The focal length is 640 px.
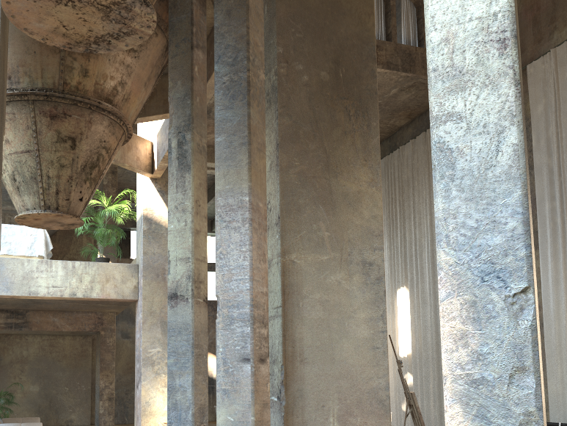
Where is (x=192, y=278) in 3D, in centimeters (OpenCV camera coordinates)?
(-95, 68, 666)

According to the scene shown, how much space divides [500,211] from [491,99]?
425mm

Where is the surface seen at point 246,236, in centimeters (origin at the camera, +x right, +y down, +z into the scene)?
(-29, 18, 502)

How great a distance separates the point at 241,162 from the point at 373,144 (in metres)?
1.87

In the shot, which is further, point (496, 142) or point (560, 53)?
point (560, 53)

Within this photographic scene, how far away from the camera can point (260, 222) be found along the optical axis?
520 cm

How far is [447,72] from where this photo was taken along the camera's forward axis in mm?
2586

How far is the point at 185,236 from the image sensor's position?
6.80 metres

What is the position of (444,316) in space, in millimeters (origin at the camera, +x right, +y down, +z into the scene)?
(591, 378, 2365)

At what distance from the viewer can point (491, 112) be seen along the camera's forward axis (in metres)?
2.48

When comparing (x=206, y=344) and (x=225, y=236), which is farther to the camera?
(x=206, y=344)

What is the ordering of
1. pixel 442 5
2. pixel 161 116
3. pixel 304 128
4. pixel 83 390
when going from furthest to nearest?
pixel 83 390 > pixel 161 116 > pixel 304 128 > pixel 442 5

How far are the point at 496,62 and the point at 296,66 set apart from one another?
13.4ft

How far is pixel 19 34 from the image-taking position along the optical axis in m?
7.21

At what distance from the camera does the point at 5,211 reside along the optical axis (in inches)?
649

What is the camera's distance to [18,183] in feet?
24.8

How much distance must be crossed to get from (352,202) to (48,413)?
77.3 ft

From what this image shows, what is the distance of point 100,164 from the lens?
26.2ft

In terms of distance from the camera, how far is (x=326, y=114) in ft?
21.2

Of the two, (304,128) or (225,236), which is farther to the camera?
(304,128)

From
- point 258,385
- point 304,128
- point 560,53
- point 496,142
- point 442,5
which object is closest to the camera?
point 496,142

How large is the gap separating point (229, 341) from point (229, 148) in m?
1.54

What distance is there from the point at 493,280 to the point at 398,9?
20.2 metres
